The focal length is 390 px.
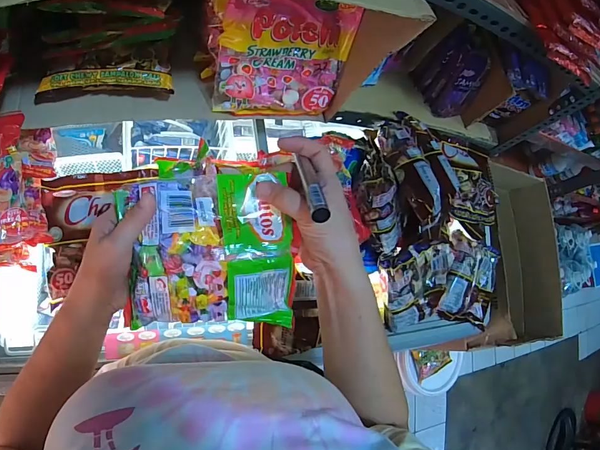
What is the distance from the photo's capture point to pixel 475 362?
1.706m

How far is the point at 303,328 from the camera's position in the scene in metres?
0.519

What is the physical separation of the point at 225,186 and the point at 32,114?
26.8 centimetres

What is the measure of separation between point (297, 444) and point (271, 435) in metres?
0.019

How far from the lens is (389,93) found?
1.937 feet

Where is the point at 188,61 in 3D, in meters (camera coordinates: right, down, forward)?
(-0.133, -0.223, 0.464)

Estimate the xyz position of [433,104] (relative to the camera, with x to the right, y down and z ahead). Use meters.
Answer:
(0.237, -0.209, 0.612)

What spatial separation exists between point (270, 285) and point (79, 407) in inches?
8.19

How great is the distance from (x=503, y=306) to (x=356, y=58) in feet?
2.012

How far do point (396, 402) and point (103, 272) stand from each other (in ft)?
1.042

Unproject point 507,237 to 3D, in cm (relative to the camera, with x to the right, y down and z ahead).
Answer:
(65.5, 0.8, 107.5)

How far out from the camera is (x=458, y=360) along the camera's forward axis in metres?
1.238

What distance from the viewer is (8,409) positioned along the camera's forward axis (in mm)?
252

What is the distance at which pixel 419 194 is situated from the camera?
481mm

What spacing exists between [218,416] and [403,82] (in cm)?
58.6

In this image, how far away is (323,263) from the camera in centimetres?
35.4

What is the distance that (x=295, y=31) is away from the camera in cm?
39.3

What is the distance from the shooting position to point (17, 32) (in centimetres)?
35.3
